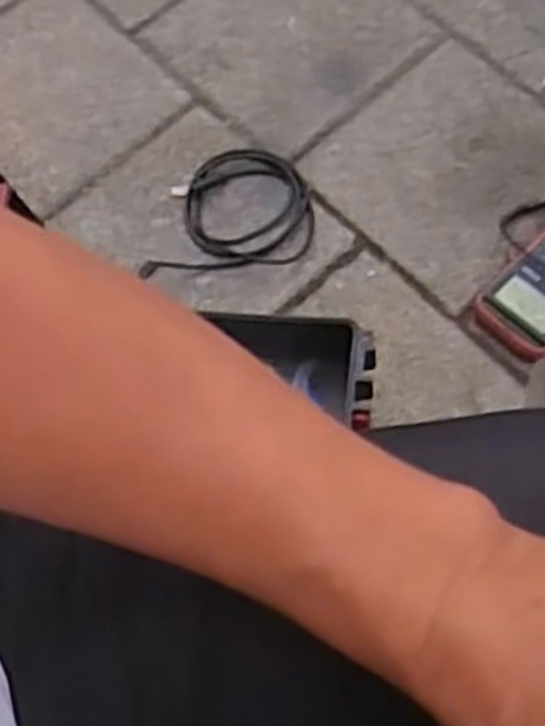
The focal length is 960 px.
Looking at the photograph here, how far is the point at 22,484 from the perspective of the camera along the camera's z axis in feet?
0.976

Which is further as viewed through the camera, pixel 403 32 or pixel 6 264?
pixel 403 32

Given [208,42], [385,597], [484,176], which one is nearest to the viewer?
[385,597]

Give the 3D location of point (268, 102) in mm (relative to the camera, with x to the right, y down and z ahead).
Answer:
(-3, -275, 1039)

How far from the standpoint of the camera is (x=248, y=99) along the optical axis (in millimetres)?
1042

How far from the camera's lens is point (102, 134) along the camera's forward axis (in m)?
1.047

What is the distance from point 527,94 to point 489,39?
0.258ft

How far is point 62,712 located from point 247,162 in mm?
729

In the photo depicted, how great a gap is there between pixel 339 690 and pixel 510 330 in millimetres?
581

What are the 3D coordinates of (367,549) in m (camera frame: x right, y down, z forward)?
(0.028, 0.056, 0.284)

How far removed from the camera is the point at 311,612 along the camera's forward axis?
0.288 metres

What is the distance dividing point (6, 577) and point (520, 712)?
0.223m

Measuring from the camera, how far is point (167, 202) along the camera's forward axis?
100.0cm

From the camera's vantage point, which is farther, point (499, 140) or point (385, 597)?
point (499, 140)

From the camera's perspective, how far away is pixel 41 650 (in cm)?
37.1

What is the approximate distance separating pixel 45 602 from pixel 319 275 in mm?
610

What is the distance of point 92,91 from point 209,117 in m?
0.128

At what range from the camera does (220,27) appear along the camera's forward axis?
3.552ft

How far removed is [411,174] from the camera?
3.241ft

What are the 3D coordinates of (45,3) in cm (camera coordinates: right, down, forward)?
(-25.0, -39.8, 111.5)

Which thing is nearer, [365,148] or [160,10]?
[365,148]

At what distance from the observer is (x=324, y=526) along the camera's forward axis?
284 mm

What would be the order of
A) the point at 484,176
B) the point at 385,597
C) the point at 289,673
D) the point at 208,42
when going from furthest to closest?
1. the point at 208,42
2. the point at 484,176
3. the point at 289,673
4. the point at 385,597
